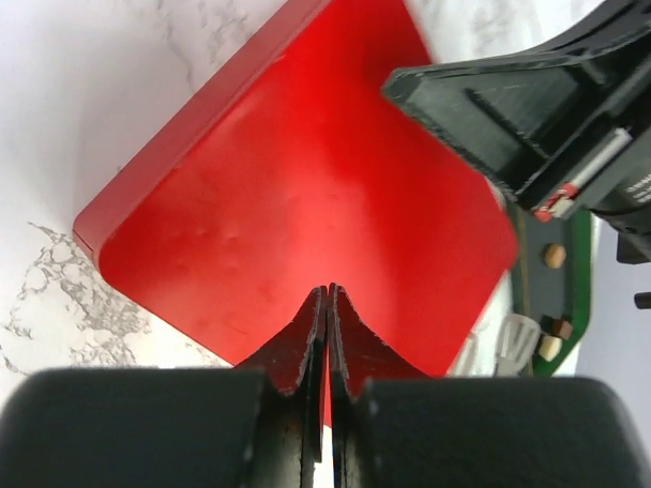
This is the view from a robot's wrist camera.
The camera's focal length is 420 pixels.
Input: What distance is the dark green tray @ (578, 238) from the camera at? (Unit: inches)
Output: 22.5 inches
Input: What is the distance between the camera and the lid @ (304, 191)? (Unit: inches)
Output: 8.0 inches
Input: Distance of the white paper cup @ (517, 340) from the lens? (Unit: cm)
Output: 48.3 centimeters
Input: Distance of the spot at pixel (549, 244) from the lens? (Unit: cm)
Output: 53.4 centimeters
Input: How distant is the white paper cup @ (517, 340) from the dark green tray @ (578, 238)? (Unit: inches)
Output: 7.7 inches
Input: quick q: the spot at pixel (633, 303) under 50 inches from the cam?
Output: yes
